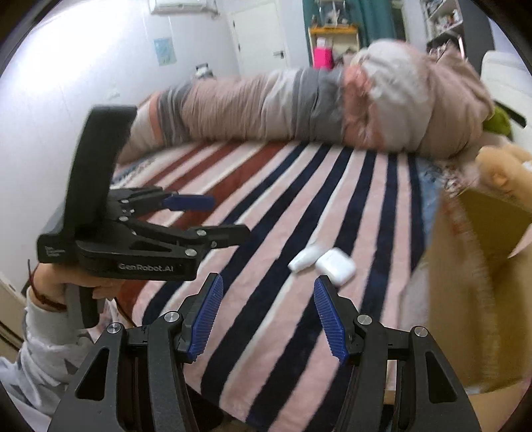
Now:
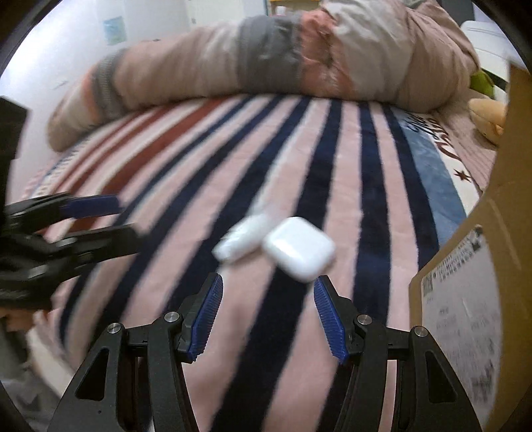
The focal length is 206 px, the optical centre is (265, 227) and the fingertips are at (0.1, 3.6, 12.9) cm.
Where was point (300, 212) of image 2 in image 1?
[338, 245]
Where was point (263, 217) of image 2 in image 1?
[316, 247]
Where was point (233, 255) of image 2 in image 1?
[298, 268]
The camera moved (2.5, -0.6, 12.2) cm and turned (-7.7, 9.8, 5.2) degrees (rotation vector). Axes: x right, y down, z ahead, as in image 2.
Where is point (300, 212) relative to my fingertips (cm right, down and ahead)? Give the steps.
In image 1: (338, 245)
Lens distortion: small
With the camera's turn undone = (338, 245) rotated by (7.7, -9.8, -5.2) degrees = (300, 212)
Shift in x = 300 - 300 = 0 px, too small to triangulate
Estimated depth ~ 19.5 cm
Right of the camera = (x - centre x) * depth / focal length = (300 - 265) * 19.5 / 206 = 3.3 cm
Down from the camera = (y - centre y) * depth / focal length = (212 - 227) * 19.5 / 206 = -1.4 cm
From the fingertips = (right, down, depth) - fingertips = (3.3, -1.4, 19.5) - (0.1, 3.6, 12.9) = (3.2, -5.0, 6.6) cm
Between the fingers? no
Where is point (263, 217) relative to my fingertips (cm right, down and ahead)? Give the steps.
In image 1: (316, 247)
Lens distortion: too large to triangulate
Estimated depth ~ 17.6 cm
Right of the camera = (x - centre x) * depth / focal length = (263 - 265) * 17.6 / 206 = -0.2 cm
Down from the camera = (y - centre y) * depth / focal length = (217 - 227) * 17.6 / 206 = -0.9 cm
From the fingertips = (right, down, depth) - fingertips = (-0.2, -0.9, 17.6) - (0.1, 3.6, 12.9) = (-0.3, -4.5, 4.7) cm
Between the fingers? no
